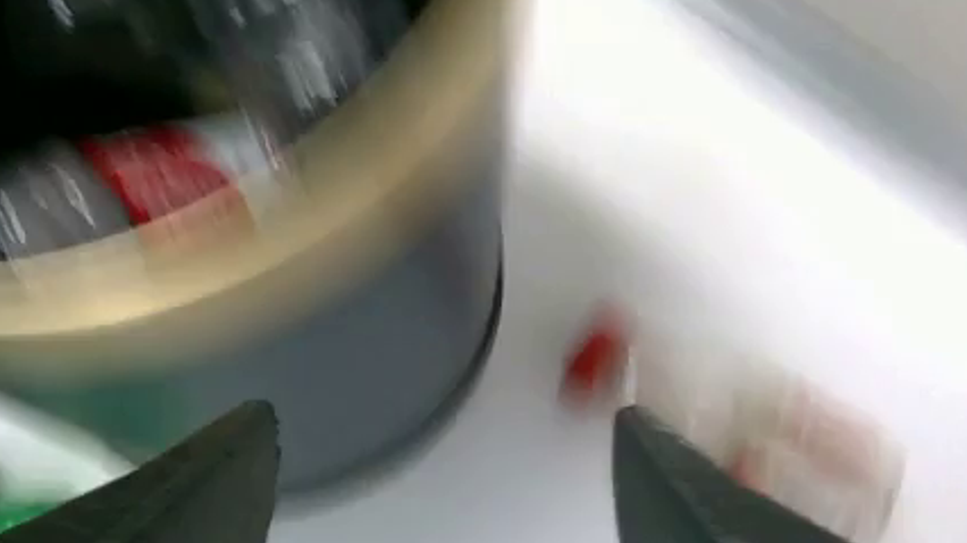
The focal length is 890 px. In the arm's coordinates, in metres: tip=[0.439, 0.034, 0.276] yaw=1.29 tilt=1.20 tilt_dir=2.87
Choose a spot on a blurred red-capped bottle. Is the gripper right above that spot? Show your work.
Blurred red-capped bottle: pixel (752, 419)
Where the gripper would land: (479, 541)
Gap right in the picture ≈ 0.127 m
Gap up in the picture ≈ 0.056 m
Picture right, in the arm's axes = (cos(yaw), sin(yaw)) = (cos(1.29), sin(1.29)) = (0.277, 0.961)
Picture up, in the arm's axes = (-sin(yaw), cos(yaw)) = (-0.961, 0.277)
Move = gap right × picture right + gap up × picture up = 0.127 × (0.277, 0.961) + 0.056 × (-0.961, 0.277) = (-0.019, 0.138) m
New position = tip + move = (0.439, 0.034) + (-0.019, 0.138) = (0.420, 0.172) m
Distance to move = √((-0.019)² + 0.138²) = 0.139 m
Lined up (within 0.02 m)? 0.139 ≥ 0.02, so no
